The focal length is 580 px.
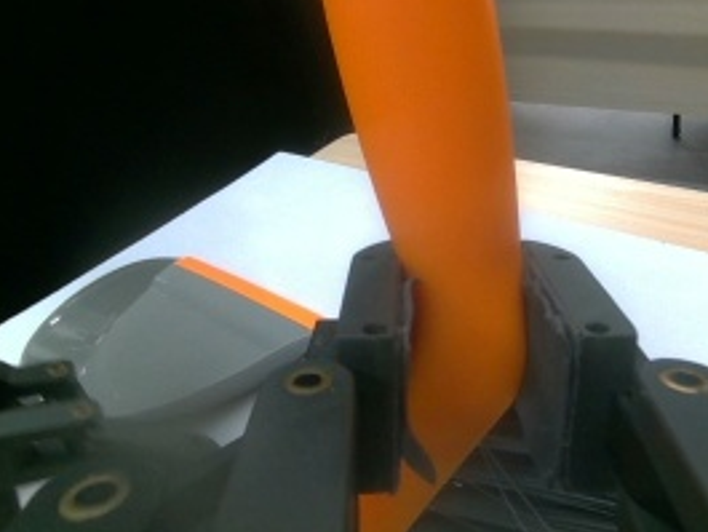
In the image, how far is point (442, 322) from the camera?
9.2cm

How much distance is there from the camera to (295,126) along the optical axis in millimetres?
1083

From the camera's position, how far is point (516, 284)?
0.308 feet

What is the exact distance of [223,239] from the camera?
0.498m

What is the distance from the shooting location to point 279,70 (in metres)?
1.030

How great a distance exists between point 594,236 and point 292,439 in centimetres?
36.4

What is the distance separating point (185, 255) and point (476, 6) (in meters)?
0.441

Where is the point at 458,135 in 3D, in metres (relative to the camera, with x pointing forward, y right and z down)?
(0.080, 0.015, -0.018)

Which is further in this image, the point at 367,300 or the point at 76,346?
the point at 76,346

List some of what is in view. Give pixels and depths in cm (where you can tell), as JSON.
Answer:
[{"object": "bristles", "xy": [538, 509]}, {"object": "orange handle", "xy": [431, 97], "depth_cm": 7.7}]

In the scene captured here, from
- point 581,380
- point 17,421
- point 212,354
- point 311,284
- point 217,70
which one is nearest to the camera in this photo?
point 581,380

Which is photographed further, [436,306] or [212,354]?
[212,354]

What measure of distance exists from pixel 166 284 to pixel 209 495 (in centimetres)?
40.4

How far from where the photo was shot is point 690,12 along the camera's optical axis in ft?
3.852

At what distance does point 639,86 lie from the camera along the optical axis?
133.7 cm

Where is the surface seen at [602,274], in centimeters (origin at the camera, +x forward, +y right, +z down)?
(34.9, 15.5, 0.5)

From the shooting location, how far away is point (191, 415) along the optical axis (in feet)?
1.101

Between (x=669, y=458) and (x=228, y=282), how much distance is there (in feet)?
1.304
